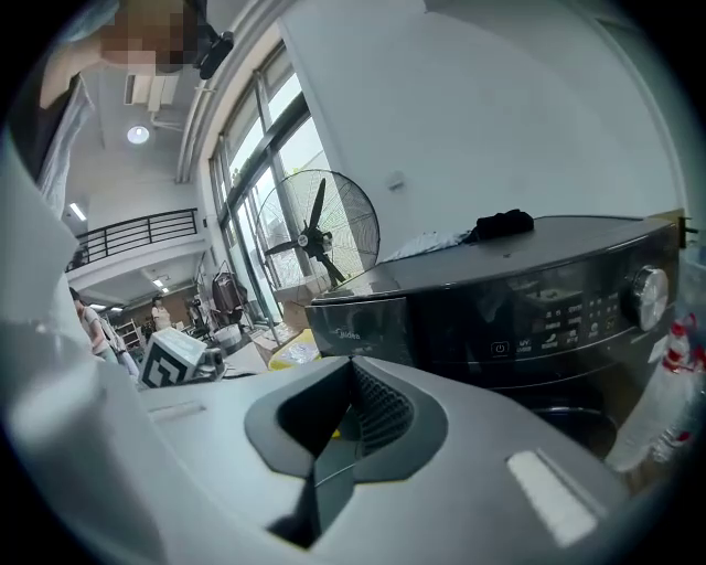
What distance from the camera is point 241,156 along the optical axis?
2318 millimetres

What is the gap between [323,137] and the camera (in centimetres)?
101.1

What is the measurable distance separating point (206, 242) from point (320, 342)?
5.114 meters

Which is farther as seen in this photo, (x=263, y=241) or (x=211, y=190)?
(x=211, y=190)

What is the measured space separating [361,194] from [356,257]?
0.397 metres

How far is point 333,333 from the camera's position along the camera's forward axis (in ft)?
0.837

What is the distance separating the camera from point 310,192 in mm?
921

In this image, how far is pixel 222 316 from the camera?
9.722 ft

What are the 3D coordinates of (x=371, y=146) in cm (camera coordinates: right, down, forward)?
(11.2, -80.2, 86.8)

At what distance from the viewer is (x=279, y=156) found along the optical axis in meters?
1.794

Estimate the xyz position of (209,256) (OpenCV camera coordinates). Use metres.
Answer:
(-3.849, -0.544, 3.643)

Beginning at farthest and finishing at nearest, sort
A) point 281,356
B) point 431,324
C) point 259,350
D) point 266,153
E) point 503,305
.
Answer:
1. point 266,153
2. point 259,350
3. point 281,356
4. point 431,324
5. point 503,305

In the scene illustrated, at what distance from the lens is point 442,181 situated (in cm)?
73.3

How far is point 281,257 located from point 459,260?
92.40 inches

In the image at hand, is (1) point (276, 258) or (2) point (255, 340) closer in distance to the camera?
(2) point (255, 340)

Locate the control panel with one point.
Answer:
(574, 304)

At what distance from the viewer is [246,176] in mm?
2109

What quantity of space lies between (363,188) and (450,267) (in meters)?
0.961
